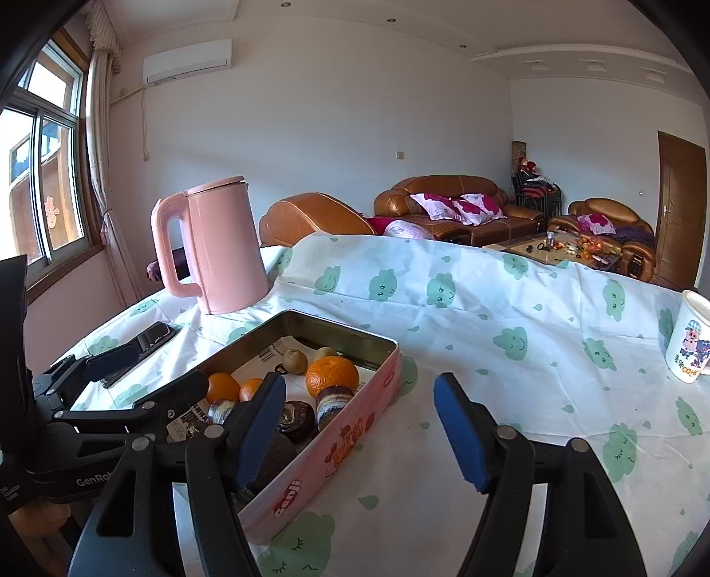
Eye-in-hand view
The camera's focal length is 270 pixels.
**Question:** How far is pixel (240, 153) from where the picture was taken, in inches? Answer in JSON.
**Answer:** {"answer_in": 74.7}

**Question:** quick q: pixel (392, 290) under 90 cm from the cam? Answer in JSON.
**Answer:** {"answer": true}

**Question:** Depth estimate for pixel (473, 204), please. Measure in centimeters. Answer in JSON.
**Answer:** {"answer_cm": 259.4}

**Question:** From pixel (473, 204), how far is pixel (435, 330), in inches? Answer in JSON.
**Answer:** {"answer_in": 109.3}

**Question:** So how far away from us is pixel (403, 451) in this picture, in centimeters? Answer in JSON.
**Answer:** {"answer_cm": 18.4}

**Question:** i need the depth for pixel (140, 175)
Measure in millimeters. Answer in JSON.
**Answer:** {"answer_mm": 1505}

